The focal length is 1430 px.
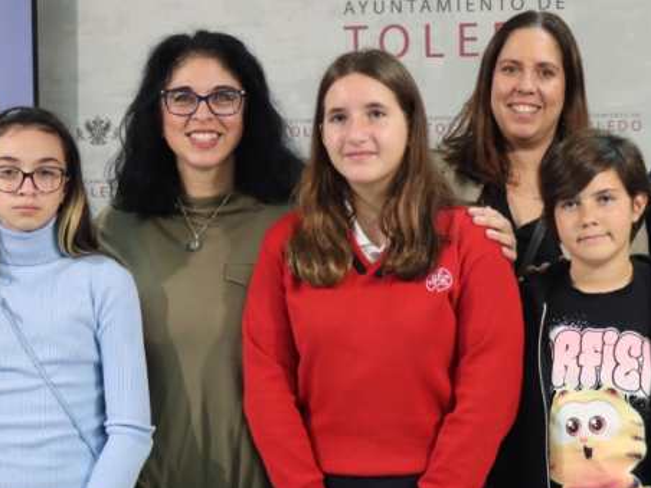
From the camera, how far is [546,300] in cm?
223

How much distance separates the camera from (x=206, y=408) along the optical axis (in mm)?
2386

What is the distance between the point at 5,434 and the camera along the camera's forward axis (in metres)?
2.27

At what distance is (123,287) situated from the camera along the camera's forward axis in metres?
2.31

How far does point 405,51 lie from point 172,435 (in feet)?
8.55

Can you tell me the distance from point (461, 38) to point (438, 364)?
2703mm

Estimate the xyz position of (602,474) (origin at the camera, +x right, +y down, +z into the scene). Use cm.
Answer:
(42, 35, 214)

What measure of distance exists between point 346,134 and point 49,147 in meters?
0.49

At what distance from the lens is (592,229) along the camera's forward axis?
2.14 metres

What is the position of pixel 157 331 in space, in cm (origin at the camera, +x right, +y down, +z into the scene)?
(-28, 15, 243)

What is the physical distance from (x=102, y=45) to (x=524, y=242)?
2.84 metres

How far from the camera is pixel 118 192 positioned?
2.52m

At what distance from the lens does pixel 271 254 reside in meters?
2.29

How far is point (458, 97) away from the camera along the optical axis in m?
4.76

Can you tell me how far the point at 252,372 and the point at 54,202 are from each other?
43cm

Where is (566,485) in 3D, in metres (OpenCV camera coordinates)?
(0.37, 0.37, 2.16)

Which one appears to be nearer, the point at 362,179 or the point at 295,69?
the point at 362,179

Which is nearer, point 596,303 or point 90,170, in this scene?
point 596,303

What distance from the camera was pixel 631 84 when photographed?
4.64 meters

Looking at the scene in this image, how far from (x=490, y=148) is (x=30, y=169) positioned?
791 mm
